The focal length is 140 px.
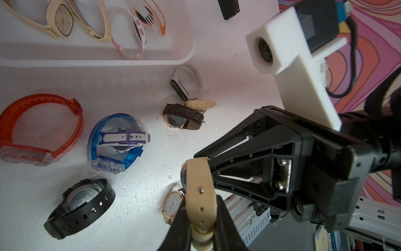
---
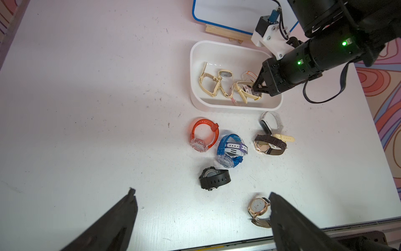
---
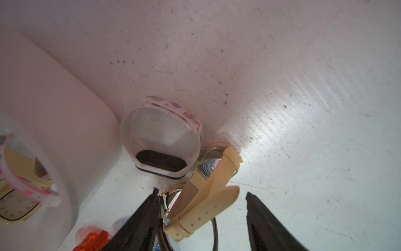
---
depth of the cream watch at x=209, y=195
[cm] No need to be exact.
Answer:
9
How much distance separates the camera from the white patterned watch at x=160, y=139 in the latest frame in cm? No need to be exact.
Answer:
13
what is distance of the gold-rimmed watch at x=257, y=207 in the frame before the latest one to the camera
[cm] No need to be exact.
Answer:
31
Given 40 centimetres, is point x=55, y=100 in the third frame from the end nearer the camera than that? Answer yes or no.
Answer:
yes
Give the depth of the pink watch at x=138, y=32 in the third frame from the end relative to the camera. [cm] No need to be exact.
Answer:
21
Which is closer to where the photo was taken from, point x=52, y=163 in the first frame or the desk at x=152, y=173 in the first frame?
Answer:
point x=52, y=163 in the first frame
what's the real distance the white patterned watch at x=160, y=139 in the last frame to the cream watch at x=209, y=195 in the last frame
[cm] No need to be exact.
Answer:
6
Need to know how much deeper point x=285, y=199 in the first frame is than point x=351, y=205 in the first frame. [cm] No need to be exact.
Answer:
2
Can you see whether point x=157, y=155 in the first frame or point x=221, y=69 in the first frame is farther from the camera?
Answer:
point x=221, y=69 in the first frame
